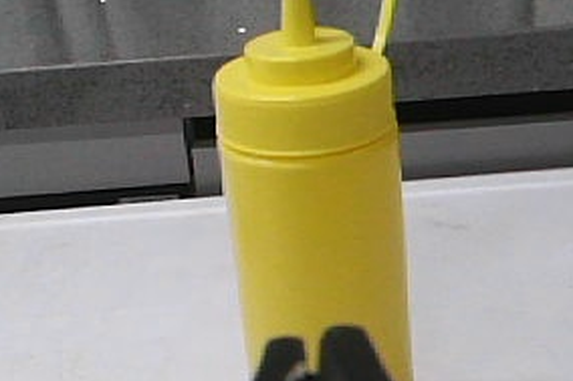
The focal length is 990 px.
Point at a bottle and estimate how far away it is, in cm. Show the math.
Pixel: (309, 150)
Opposite edges: (218, 142), (397, 145)
Apparent size = √((397 - 218)² + (145 - 142)²) = 179 px
Actual size ≈ 6.0 cm
Distance from the camera = focal length · actual size / apparent size = 990 · 6.0 / 179 = 33.2 cm
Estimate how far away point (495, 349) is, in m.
0.453
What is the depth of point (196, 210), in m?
0.620
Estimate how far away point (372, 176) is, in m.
0.325
